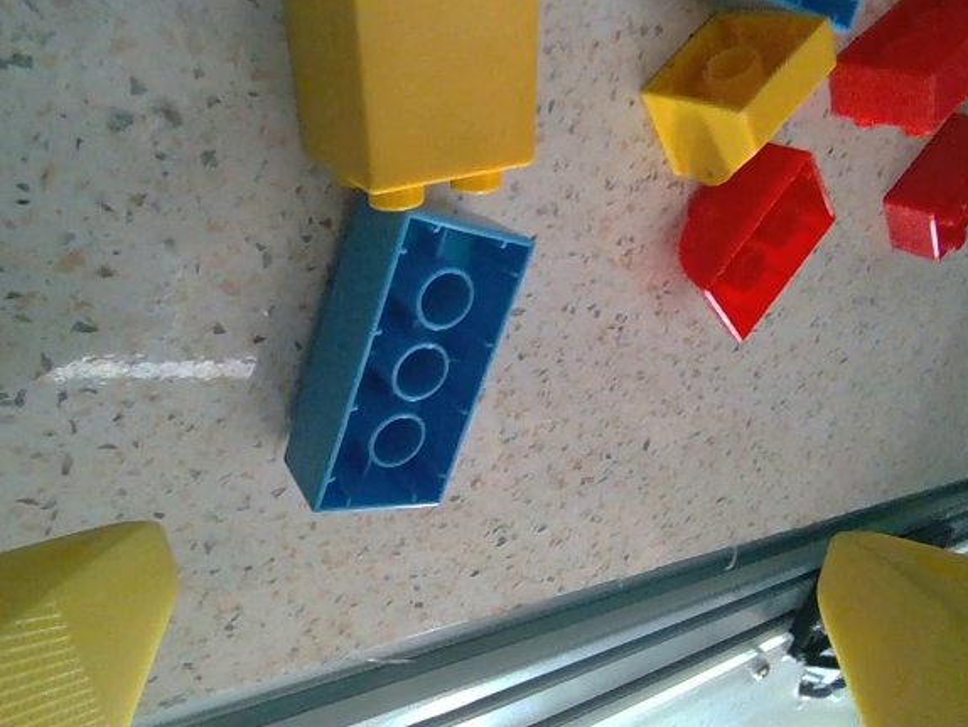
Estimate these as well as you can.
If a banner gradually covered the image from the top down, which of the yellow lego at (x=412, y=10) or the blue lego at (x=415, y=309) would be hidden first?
the yellow lego
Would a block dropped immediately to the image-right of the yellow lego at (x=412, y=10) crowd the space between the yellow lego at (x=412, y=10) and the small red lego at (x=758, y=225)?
yes
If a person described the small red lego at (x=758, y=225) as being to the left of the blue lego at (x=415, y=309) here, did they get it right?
no
